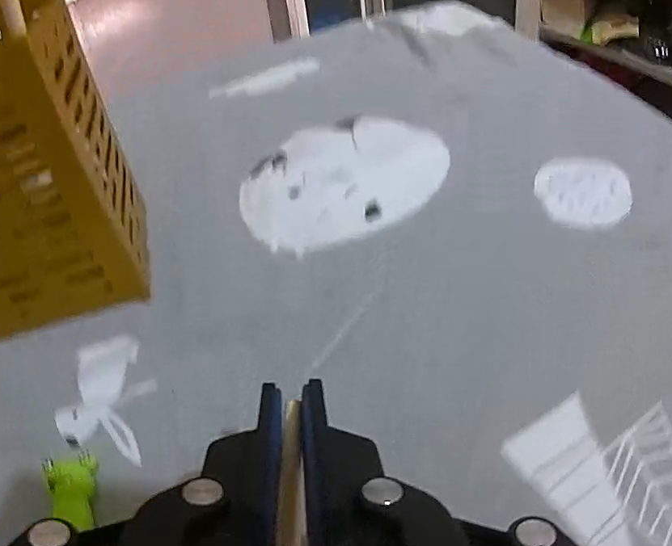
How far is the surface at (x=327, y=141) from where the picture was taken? ~27.5 cm.
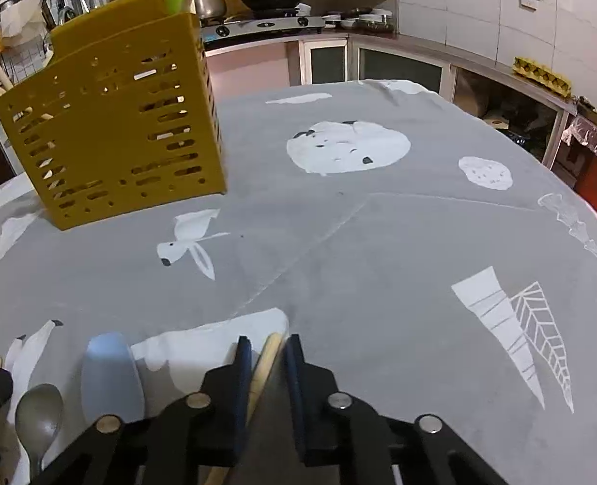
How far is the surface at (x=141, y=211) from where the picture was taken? ~19.6 cm.
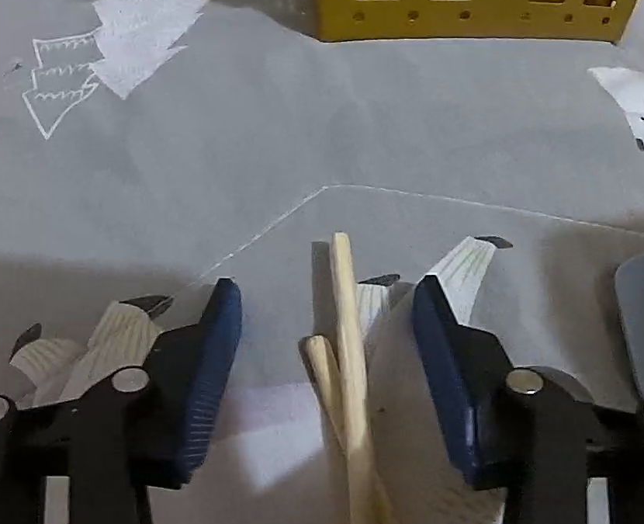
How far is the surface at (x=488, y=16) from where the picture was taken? ~16.9 cm.
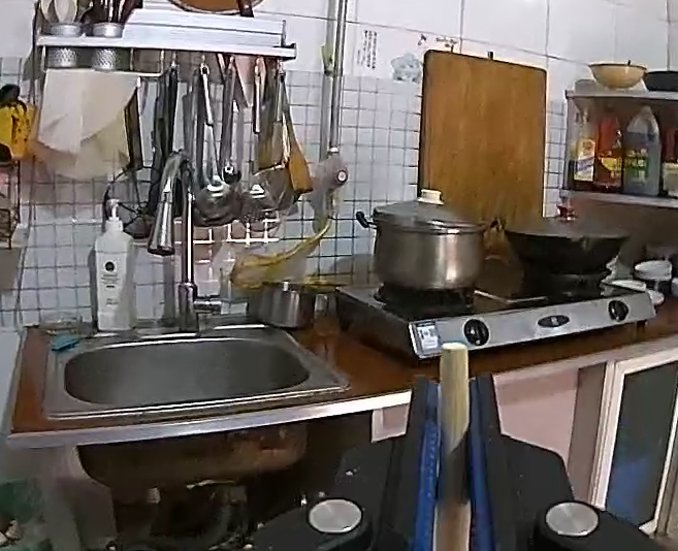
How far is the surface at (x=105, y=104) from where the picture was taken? ~119.3 cm.
